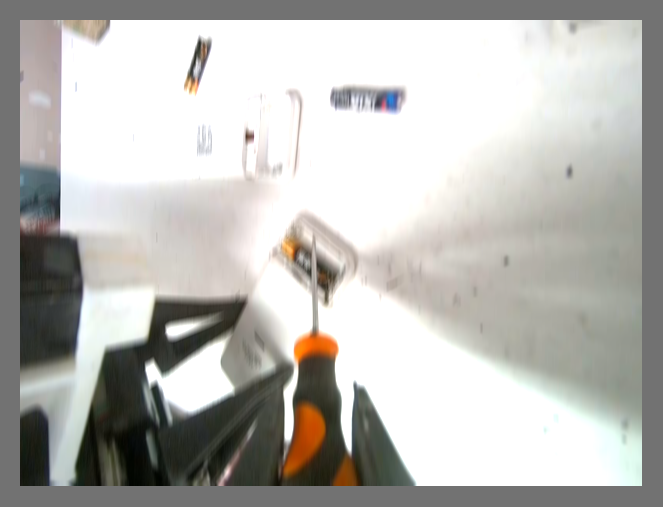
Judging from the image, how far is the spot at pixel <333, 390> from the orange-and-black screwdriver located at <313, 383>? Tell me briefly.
Around 0.007 metres.
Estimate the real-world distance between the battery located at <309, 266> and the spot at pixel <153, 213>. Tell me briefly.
About 0.219 metres.
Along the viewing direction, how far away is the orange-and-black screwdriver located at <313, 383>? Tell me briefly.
Its depth is about 0.091 metres.
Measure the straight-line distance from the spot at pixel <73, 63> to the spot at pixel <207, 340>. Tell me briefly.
Approximately 0.503 metres.
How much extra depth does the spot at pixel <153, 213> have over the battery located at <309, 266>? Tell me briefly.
That's about 0.112 metres.
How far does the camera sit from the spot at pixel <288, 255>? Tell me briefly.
Somewhere near 0.172 metres.
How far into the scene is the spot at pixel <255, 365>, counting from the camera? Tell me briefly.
Its depth is about 0.185 metres.
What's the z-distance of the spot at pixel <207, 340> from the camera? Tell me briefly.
0.194 metres or so.
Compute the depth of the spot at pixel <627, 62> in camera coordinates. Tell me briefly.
Looks like 0.102 metres.
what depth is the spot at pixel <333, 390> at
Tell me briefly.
Estimated at 0.089 metres.
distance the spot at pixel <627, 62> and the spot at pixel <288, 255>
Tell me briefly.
0.170 metres
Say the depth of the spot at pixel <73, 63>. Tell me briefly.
It's roughly 0.388 metres from the lens.
